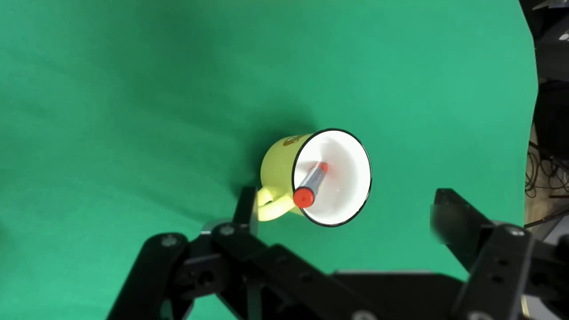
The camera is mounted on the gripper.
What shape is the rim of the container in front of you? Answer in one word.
Round

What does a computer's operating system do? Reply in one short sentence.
It manages the computer's hardware and lets other programs run.

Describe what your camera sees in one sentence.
A yellow mug with a white inside and a red-ended marker in it lies on a green surface, with black gripper parts along the bottom of the view and some cables off to the right.

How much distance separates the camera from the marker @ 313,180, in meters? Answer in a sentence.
From where the picture was taken, the marker @ 313,180 is about 0.305 m away.

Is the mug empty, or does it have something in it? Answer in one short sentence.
The mug has a marker in it.

